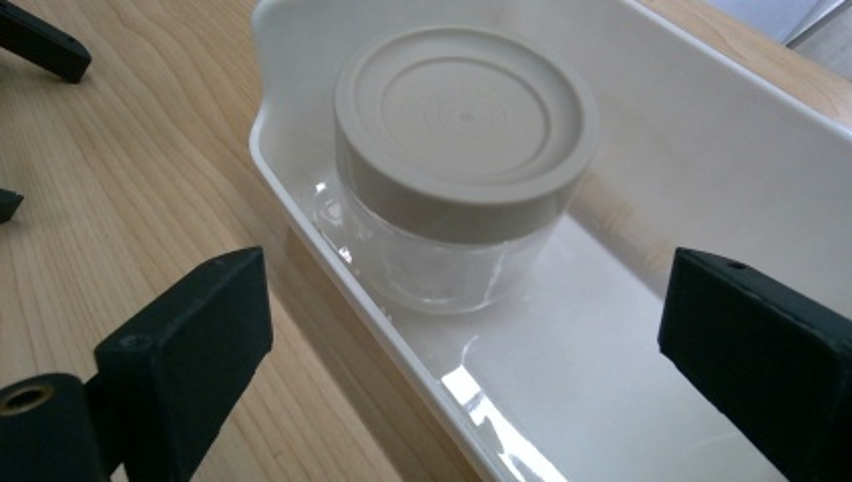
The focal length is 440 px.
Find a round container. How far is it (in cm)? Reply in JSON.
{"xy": [465, 117], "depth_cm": 13.2}
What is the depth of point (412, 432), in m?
0.161
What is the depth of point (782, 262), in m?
0.162
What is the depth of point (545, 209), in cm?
11.7
